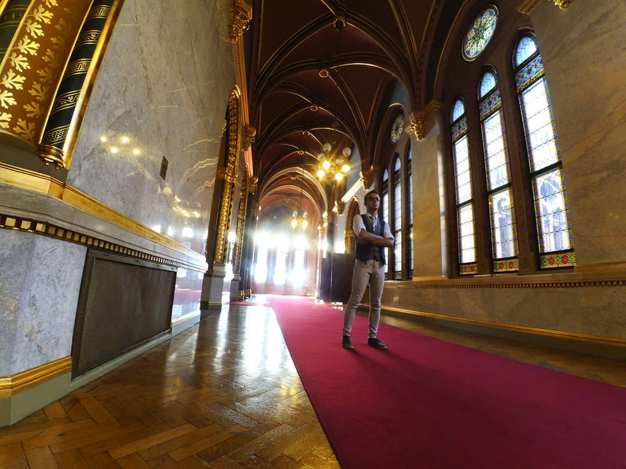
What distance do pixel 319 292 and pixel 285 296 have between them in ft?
21.1

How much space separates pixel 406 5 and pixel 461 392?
9056 millimetres

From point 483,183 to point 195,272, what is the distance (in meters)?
5.80

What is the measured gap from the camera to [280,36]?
8.20 m

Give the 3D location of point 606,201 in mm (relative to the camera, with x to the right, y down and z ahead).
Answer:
(3443, -385, 3150)

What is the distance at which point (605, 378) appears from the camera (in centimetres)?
212

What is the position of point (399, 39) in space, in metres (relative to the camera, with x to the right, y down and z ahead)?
(2.50, -5.69, 7.80)

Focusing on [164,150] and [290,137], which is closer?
[164,150]

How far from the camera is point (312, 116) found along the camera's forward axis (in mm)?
13281

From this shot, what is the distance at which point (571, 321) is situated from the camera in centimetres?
343

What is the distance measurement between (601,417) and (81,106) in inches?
118

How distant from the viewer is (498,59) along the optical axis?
5.44 meters

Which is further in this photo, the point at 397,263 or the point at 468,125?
the point at 397,263

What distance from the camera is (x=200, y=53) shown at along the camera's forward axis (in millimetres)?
3154

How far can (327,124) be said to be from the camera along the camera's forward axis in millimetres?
13586

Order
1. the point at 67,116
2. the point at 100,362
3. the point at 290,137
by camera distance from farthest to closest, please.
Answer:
the point at 290,137 → the point at 100,362 → the point at 67,116

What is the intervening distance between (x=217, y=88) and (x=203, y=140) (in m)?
1.00

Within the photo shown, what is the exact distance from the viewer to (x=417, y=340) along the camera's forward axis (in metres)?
3.53

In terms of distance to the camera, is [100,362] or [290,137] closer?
[100,362]

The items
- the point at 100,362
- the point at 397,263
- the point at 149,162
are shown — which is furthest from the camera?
the point at 397,263

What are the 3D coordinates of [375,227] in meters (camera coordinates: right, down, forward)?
(0.69, -0.07, 2.96)

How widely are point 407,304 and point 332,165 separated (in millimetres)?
4354

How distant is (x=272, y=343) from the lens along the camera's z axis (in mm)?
2902
